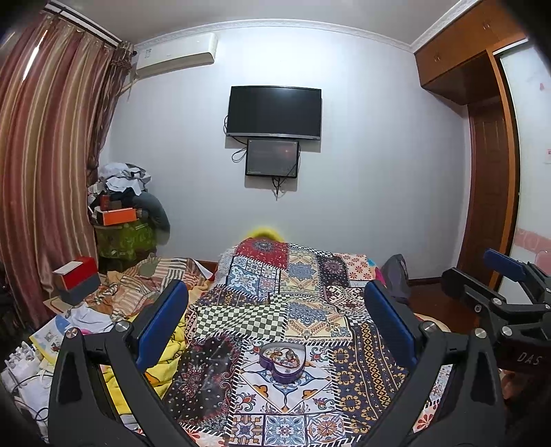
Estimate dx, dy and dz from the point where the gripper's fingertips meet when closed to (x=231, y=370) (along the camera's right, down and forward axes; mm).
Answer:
(-92, 276, 225)

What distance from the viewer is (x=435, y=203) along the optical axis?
5.377 ft

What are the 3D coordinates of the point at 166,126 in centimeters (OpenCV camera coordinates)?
(-99.1, -85.9, 158.0)

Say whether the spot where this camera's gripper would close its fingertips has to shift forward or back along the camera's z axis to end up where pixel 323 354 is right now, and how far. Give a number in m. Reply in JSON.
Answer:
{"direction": "forward", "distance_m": 0.283}

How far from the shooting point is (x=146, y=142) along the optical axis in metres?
1.607

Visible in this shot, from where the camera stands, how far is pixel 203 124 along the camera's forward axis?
62.10 inches

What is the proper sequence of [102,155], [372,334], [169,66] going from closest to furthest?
[372,334] < [169,66] < [102,155]

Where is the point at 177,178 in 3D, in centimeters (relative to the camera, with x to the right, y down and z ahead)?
(-85.8, -37.6, 166.7)

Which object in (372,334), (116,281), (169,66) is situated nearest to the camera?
(372,334)

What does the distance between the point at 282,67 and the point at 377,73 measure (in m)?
0.879

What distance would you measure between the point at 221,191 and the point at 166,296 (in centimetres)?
166.3

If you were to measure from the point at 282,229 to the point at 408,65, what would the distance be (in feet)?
6.973

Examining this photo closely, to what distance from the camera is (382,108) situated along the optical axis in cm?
149.7

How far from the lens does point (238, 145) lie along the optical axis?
63.49 inches

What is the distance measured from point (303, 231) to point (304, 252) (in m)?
0.697

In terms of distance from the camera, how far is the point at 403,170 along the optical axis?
1.596 meters

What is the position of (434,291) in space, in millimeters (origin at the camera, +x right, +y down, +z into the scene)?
(1644, 726, 1655)

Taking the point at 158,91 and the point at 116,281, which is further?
the point at 158,91

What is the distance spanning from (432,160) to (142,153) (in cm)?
275.8

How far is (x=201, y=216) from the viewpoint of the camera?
173.2cm

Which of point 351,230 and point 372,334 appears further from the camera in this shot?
point 351,230

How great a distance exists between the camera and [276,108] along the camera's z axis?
1473mm

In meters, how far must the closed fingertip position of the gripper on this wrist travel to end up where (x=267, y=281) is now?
0.745

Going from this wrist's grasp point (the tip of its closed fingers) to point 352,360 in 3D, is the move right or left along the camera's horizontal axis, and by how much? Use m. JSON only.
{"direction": "right", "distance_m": 0.178}

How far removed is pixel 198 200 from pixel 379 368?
1.701 m

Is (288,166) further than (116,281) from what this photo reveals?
Yes

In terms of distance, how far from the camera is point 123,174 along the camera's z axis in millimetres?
1355
